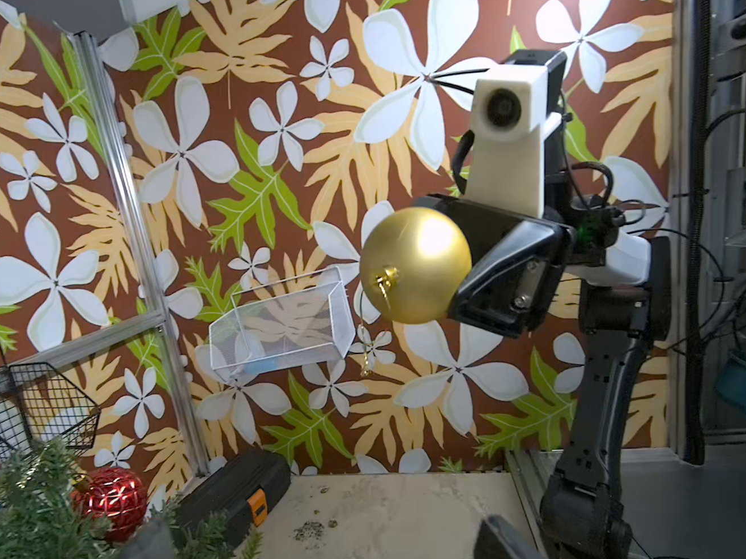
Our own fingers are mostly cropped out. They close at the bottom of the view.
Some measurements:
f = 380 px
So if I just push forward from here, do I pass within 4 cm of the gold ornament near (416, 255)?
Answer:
Nope.
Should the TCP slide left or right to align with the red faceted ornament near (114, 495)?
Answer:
Left.
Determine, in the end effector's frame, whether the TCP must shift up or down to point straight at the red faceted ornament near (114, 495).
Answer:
Down.
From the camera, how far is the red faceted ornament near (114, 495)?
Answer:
27.5 cm.
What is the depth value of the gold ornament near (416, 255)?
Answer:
17.9 cm.
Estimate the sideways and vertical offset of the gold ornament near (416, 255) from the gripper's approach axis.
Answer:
4.3 cm to the right, then 3.4 cm up.
